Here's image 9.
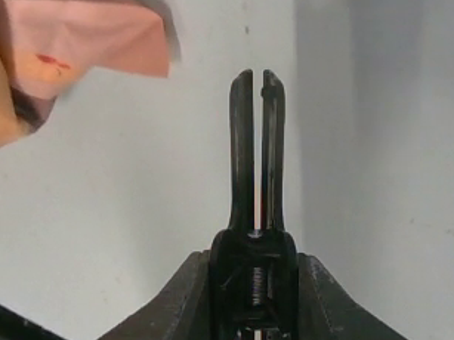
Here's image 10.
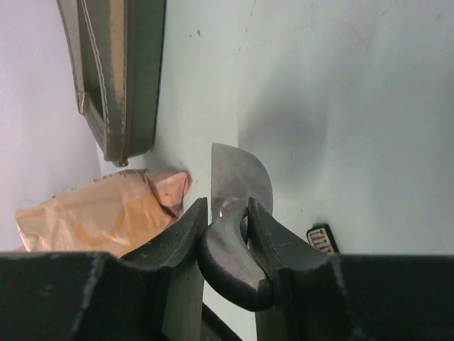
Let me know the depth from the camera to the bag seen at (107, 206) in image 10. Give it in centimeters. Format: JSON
{"answer_cm": 40.6}
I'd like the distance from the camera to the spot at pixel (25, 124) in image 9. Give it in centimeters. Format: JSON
{"answer_cm": 25.1}
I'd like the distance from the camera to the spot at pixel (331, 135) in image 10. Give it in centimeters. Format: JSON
{"answer_cm": 22.9}
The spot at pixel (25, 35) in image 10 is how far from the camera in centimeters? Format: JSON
{"answer_cm": 78.3}
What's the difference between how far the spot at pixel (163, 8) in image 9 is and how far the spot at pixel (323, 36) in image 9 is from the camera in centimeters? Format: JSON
{"answer_cm": 3.4}
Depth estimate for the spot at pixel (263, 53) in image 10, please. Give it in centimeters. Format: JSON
{"answer_cm": 26.9}
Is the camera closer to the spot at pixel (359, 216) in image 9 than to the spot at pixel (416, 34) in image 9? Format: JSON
{"answer": false}
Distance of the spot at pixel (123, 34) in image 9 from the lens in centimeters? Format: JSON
{"answer_cm": 22.4}
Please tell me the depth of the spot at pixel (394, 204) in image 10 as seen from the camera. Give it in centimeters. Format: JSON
{"answer_cm": 20.0}
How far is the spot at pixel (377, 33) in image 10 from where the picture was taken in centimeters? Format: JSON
{"answer_cm": 18.6}
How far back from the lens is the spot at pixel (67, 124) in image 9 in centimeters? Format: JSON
{"answer_cm": 29.4}
